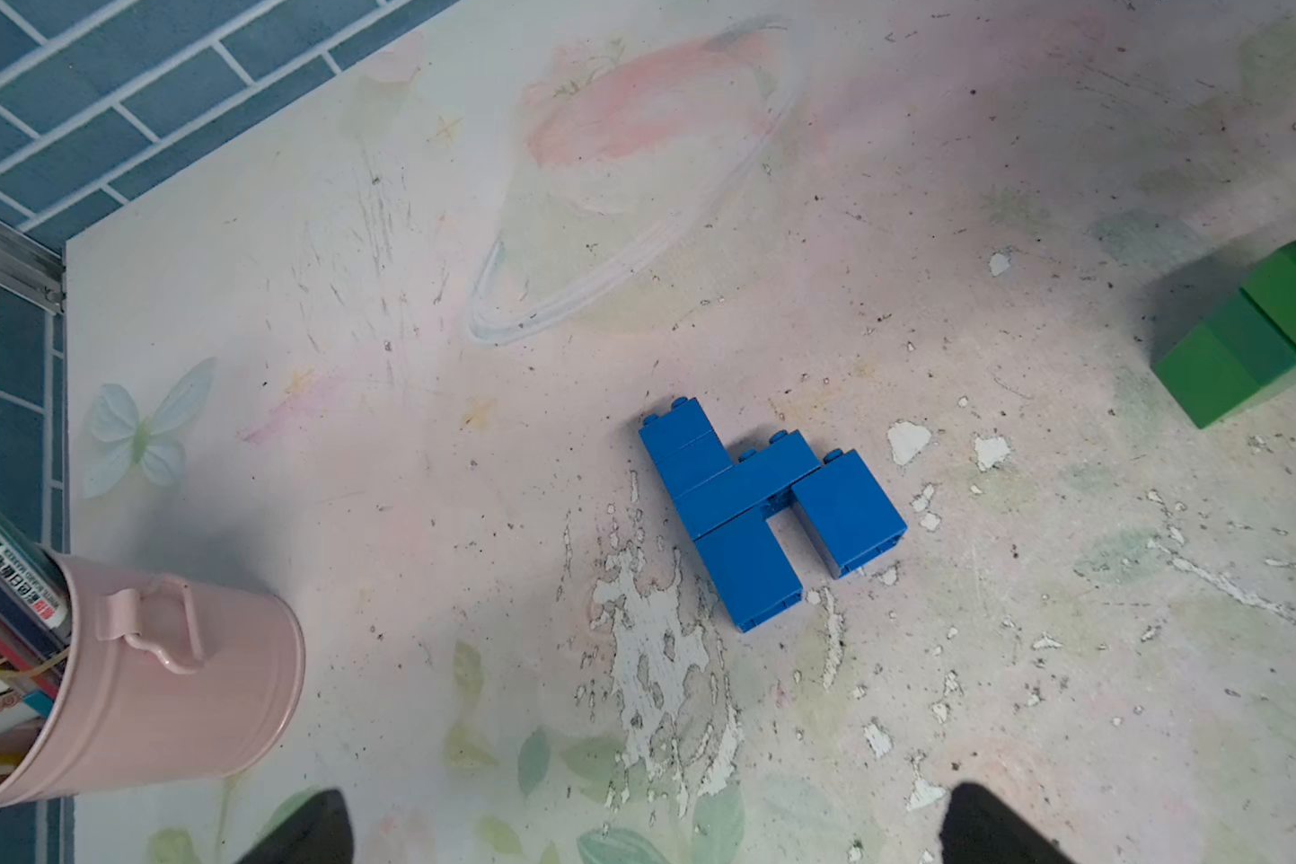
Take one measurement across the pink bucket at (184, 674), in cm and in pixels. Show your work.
True size ≈ 9.3 cm
Edge pixels: (72, 557), (109, 789)
Size in pixels = sqrt((109 - 72)^2 + (789 - 557)^2) = 235 px
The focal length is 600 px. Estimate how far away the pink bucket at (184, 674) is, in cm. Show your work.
Depth = focal length * true size / size in pixels = 600 * 9.3 / 235 = 23.7 cm
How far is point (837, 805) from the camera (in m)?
0.247
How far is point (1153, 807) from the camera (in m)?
0.223
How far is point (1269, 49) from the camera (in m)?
0.300
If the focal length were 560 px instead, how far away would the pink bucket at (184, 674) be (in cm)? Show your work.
Depth = focal length * true size / size in pixels = 560 * 9.3 / 235 = 22.2 cm
